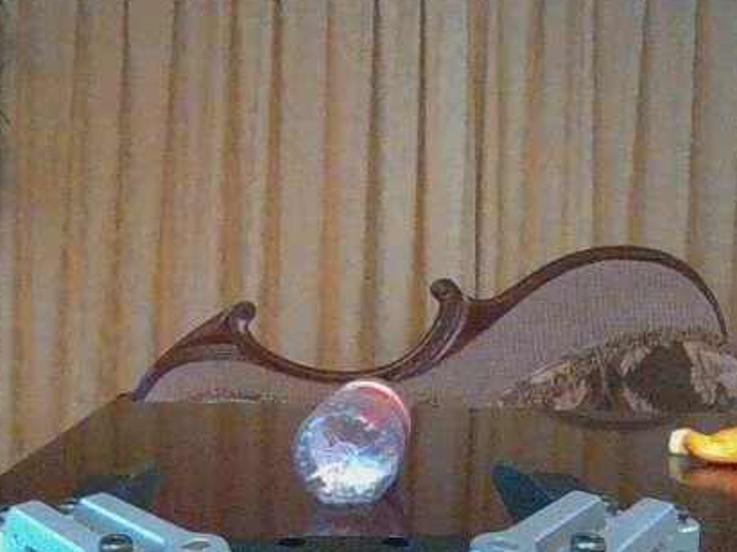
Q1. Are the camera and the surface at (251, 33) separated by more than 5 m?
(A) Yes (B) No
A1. (B) No

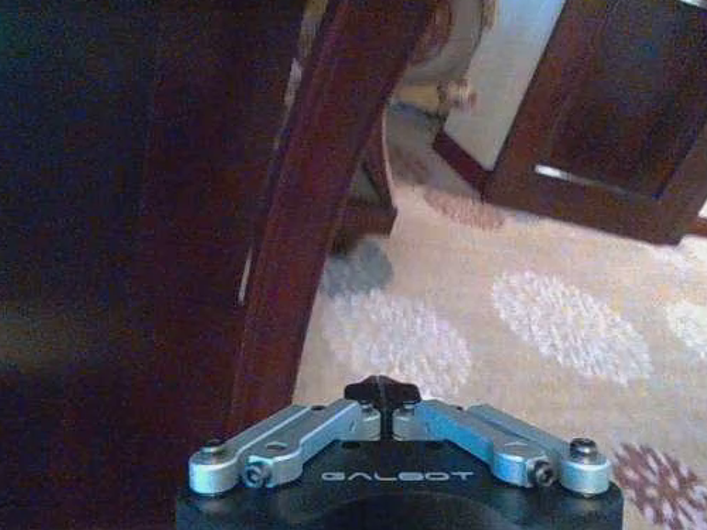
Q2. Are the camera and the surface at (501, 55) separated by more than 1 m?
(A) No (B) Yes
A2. (B) Yes

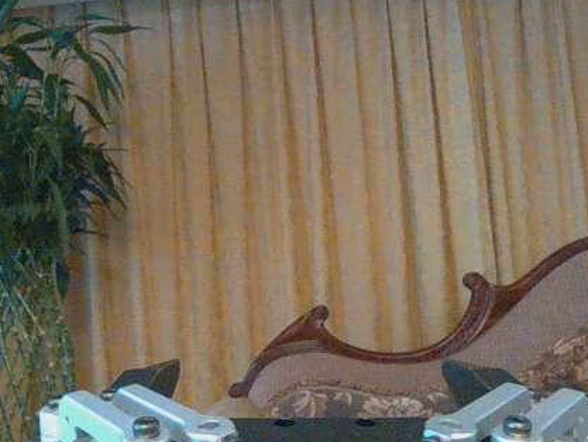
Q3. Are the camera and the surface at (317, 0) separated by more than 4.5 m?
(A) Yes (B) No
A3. (B) No

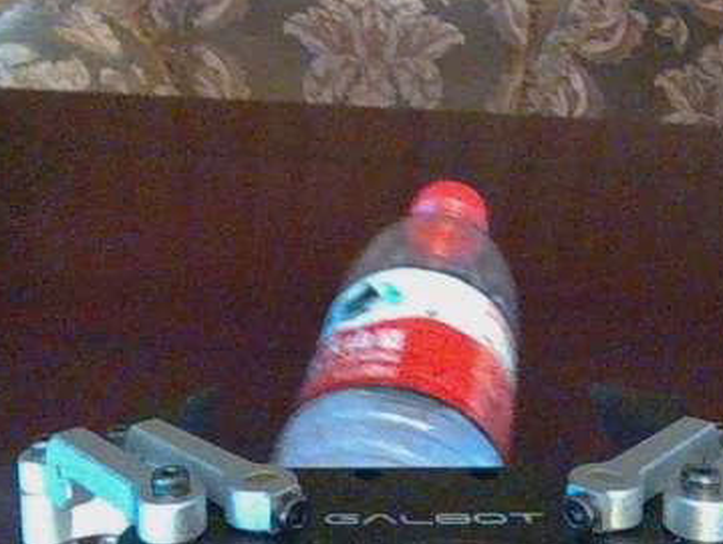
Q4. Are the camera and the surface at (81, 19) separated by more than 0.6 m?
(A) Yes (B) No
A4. (A) Yes

